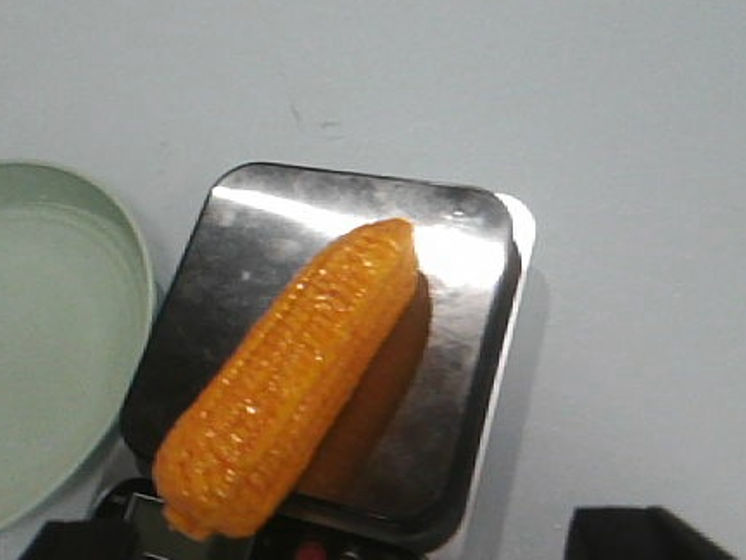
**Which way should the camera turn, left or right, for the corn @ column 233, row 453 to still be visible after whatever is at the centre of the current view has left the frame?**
Left.

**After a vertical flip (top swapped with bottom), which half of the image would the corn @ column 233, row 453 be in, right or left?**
Left.

